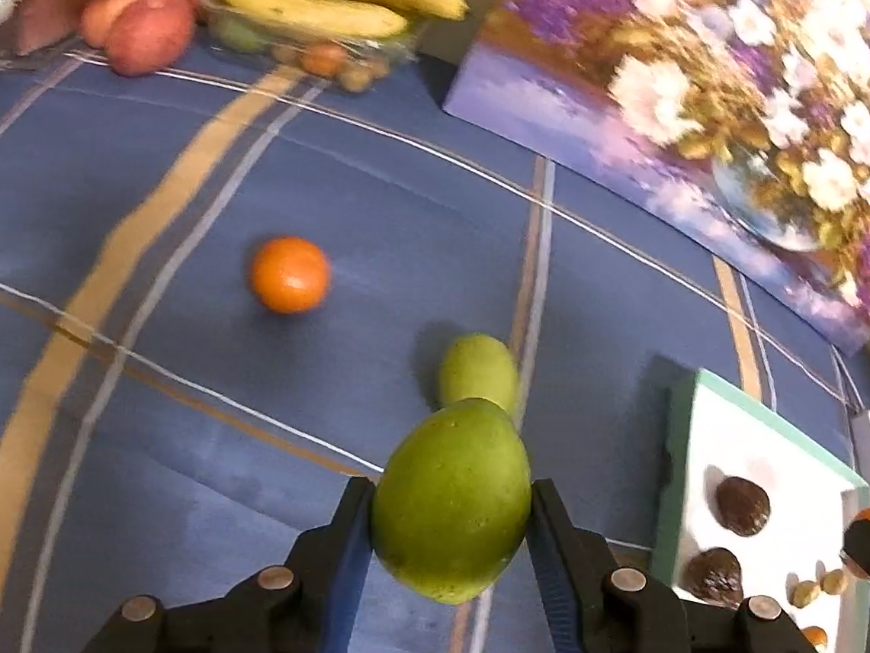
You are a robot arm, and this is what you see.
Which is farther away in this picture, the green fruit or the flower painting? flower painting
Judging by the image, how wide do you think the green mango is (centimetres)? Just the number. 3.6
Give the 3D distance separating the green mango located at (453,500) and the flower painting located at (727,29). (Unit: centimetres) Just the number. 39.4
